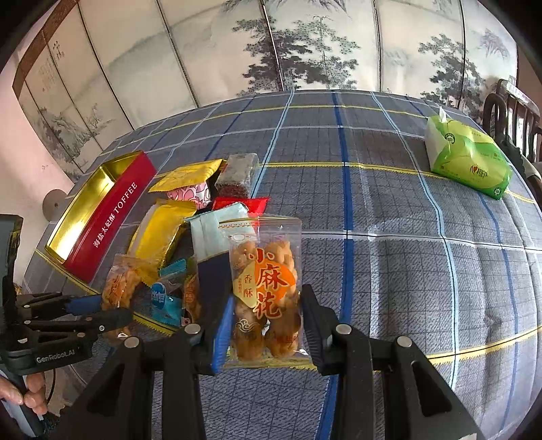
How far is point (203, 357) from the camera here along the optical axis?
6.6 centimetres

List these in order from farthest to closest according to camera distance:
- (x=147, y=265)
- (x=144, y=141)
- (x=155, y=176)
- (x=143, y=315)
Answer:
(x=144, y=141)
(x=155, y=176)
(x=147, y=265)
(x=143, y=315)

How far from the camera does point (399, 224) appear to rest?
0.556 ft

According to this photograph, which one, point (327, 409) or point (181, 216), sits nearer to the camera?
point (327, 409)

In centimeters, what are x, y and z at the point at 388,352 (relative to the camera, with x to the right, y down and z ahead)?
(5.0, 4.8, 6.4)

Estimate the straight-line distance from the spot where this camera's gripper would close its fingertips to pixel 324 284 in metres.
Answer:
0.052

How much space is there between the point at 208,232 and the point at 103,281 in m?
0.177

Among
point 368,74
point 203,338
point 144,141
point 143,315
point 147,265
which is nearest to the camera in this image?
point 203,338

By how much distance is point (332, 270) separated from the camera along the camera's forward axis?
162mm

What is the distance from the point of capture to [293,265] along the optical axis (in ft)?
0.387

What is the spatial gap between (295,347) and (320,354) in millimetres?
31

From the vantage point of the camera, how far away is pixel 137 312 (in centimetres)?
17.1

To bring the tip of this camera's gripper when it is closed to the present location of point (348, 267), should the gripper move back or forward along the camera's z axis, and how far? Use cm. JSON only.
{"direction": "forward", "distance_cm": 3.1}

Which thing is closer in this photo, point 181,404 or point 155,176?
point 181,404

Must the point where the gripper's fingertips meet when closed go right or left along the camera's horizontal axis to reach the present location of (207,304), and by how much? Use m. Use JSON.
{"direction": "left", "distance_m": 0.044}

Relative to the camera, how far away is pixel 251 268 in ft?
0.378

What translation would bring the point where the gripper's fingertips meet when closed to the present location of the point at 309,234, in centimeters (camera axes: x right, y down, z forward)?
(3.8, -3.7, 5.8)

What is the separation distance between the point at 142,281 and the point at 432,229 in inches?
11.81

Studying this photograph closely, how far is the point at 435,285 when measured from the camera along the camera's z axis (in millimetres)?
127

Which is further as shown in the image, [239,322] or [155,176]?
[155,176]

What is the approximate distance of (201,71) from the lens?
0.782 meters

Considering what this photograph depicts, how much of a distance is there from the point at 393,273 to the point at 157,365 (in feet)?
0.555

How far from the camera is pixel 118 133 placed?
106.9 centimetres

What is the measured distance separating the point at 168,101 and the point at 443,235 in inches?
51.95

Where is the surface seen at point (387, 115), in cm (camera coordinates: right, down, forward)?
(23.8, -23.5, 31.0)

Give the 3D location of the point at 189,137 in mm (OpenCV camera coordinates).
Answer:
(-165, -207, 389)

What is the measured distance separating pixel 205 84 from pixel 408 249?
1151 mm
